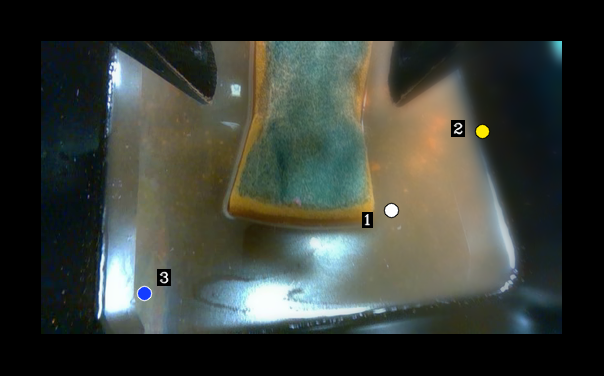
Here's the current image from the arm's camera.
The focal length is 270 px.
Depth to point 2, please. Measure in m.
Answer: around 0.126 m
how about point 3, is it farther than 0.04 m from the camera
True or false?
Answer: true
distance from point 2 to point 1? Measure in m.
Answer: around 0.061 m
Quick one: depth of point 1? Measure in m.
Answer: around 0.115 m
